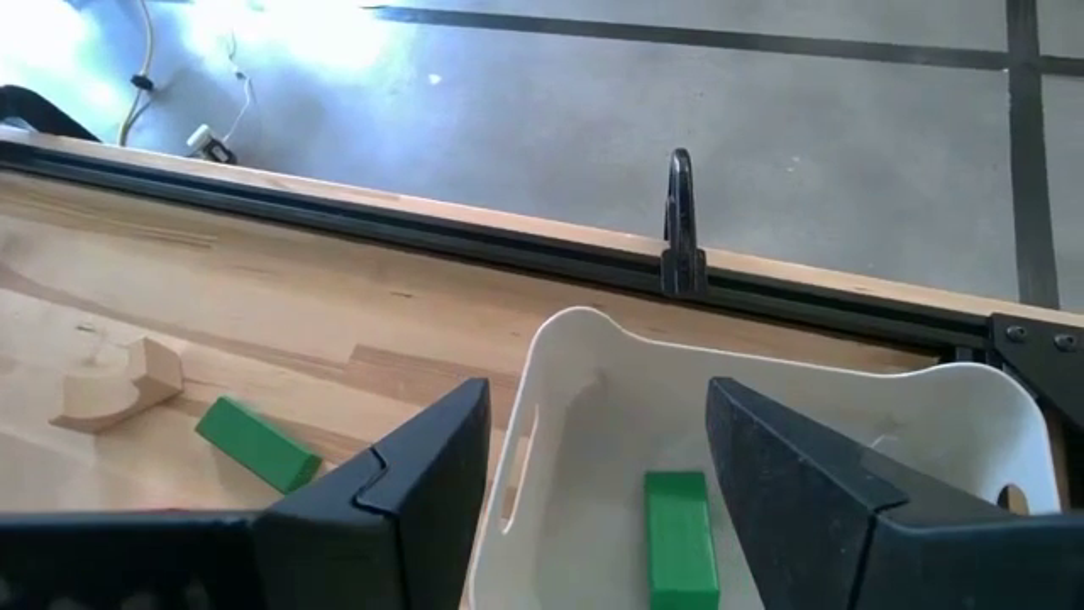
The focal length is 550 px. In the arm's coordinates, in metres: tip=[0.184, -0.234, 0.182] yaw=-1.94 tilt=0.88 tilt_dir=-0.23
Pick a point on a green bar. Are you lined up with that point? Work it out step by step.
Green bar: at (680, 534)
Where the gripper would land if lowered straight down: (637, 529)
Offset right in the picture: about 0.020 m
Offset up in the picture: about -0.005 m
Picture right, in the arm's axes = (cos(yaw), sin(yaw)) = (cos(-1.94), sin(-1.94)) = (-0.361, -0.933)
Picture up, in the arm's axes = (-sin(yaw), cos(yaw)) = (0.933, -0.361)
Move = offset right * picture right + offset up * picture up = 0.020 * (-0.361, -0.933) + (-0.005) * (0.933, -0.361) = (-0.012, -0.017) m
New position = tip + move = (0.184, -0.234) + (-0.012, -0.017) = (0.172, -0.251) m
Length of the move = sqrt((-0.012)^2 + (-0.017)^2) = 0.021 m
Lined up (within 0.02 m)? 0.021 >= 0.02, so no
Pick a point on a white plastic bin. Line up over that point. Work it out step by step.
White plastic bin: at (559, 366)
Where the gripper would land if lowered straight down: (637, 529)
Offset right in the picture: about -0.033 m
Offset up in the picture: about 0.071 m
Picture right, in the arm's axes = (cos(yaw), sin(yaw)) = (cos(-1.94), sin(-1.94)) = (-0.361, -0.933)
Picture up, in the arm's axes = (-sin(yaw), cos(yaw)) = (0.933, -0.361)
Move = offset right * picture right + offset up * picture up = -0.033 * (-0.361, -0.933) + 0.071 * (0.933, -0.361) = (0.078, 0.005) m
New position = tip + move = (0.184, -0.234) + (0.078, 0.005) = (0.262, -0.229) m
Length of the move = sqrt(0.078^2 + 0.005^2) = 0.078 m
Lined up before moving (within 0.02 m)? 0.078 >= 0.02, so no
